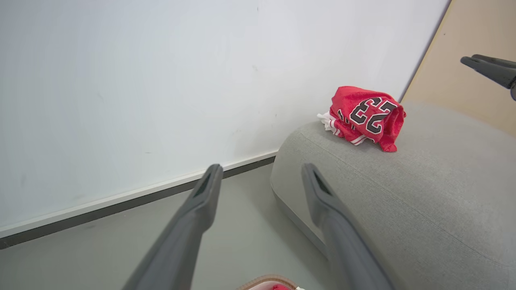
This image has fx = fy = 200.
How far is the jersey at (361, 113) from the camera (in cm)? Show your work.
Real size ≈ 13.3 cm
Edges: (355, 145), (367, 90)
Apparent size = √((367 − 355)² + (145 − 90)²) = 56 px
Distance from the camera = focal length × real size / apparent size = 200 × 13.3 / 56 = 47.5 cm
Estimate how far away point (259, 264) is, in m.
0.549
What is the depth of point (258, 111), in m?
0.733
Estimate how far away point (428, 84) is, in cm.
120.5
